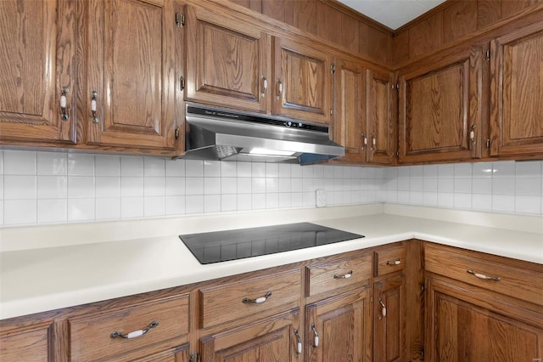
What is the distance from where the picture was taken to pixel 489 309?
49.3 inches

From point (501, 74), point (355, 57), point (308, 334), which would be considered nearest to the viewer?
point (308, 334)

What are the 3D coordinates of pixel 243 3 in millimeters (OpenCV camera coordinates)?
(-152, -972, 1451)

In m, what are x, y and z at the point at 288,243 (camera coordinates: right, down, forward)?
(0.08, 0.30, 1.28)

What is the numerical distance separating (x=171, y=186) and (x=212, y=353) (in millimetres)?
851

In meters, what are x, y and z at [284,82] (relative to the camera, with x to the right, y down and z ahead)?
(0.07, -0.55, 1.47)

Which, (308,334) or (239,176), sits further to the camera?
(239,176)

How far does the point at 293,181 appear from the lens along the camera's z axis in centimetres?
189

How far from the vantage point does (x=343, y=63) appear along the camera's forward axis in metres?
1.69

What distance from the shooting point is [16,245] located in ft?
3.61

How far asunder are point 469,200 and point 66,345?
2.27 metres

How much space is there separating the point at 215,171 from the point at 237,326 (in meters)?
0.88

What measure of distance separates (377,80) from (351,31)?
0.38 metres

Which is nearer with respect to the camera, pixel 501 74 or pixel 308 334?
pixel 308 334

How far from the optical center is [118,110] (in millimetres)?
1059

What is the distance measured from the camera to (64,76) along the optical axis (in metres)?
0.95

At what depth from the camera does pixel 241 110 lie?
4.41 ft

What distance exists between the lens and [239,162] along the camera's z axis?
1683 mm

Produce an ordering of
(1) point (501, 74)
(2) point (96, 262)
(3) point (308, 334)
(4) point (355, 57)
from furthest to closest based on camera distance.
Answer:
(4) point (355, 57) > (1) point (501, 74) > (3) point (308, 334) > (2) point (96, 262)

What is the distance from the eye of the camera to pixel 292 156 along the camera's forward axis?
1.65 metres

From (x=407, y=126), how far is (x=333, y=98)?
26.0 inches

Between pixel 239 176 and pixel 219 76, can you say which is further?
pixel 239 176

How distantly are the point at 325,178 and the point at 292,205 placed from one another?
37cm
